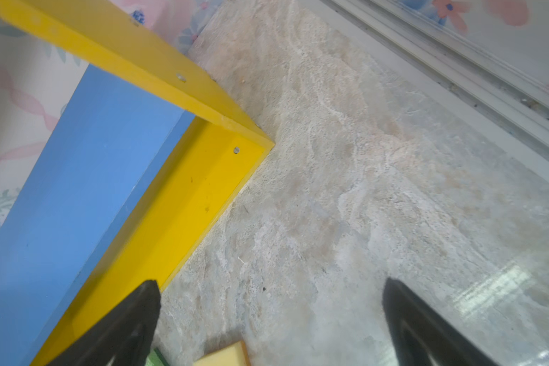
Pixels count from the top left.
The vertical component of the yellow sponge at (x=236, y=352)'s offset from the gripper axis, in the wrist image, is 21.6 centimeters down.
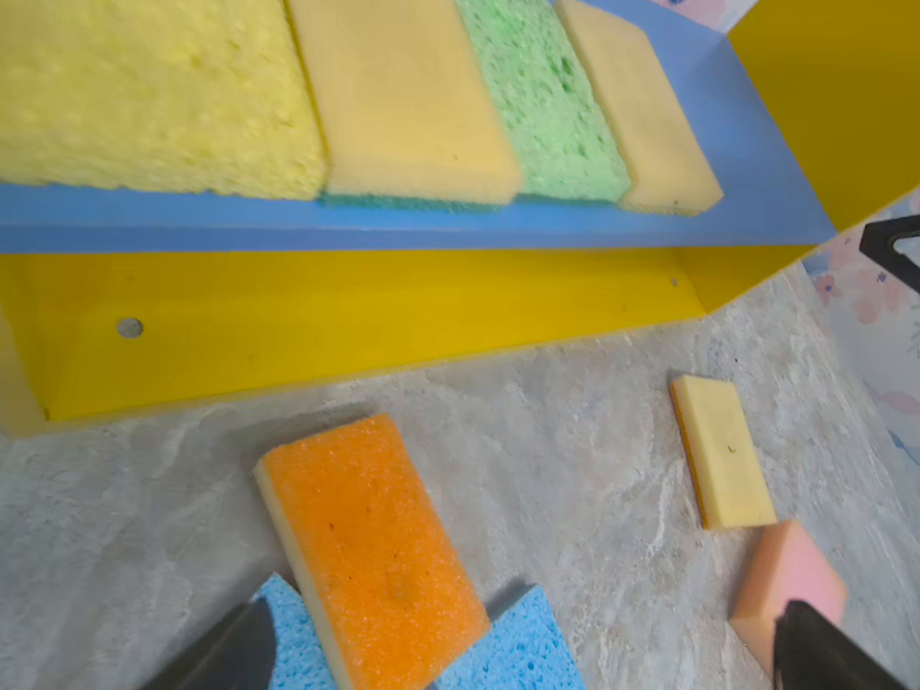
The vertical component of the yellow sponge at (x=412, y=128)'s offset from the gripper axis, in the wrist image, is 6.7 centimeters up.
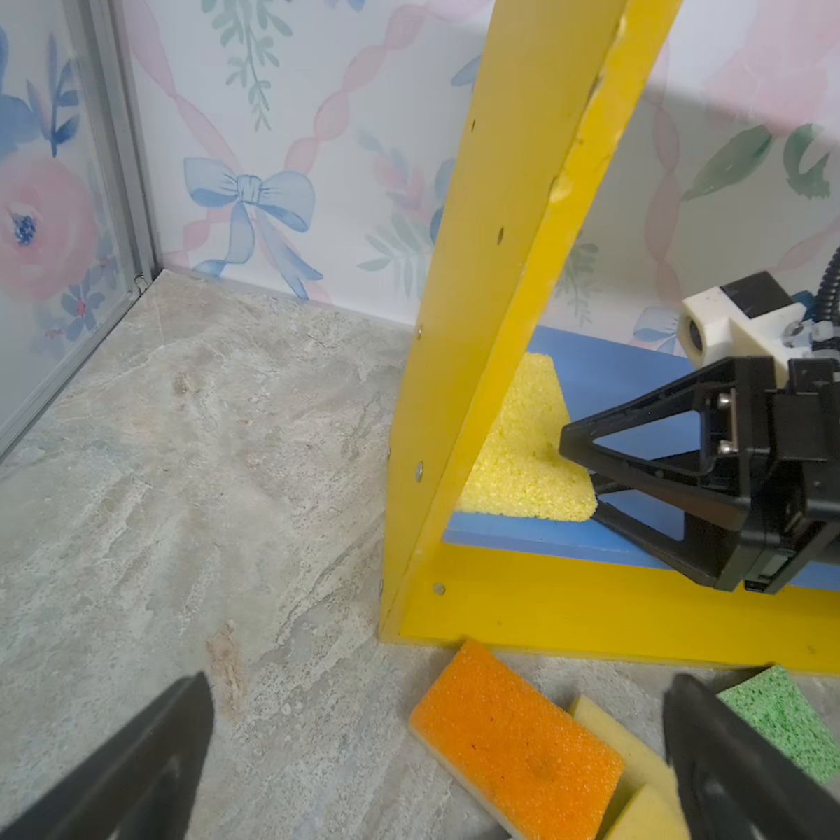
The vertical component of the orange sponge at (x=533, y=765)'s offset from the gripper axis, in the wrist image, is 20.1 centimeters down.
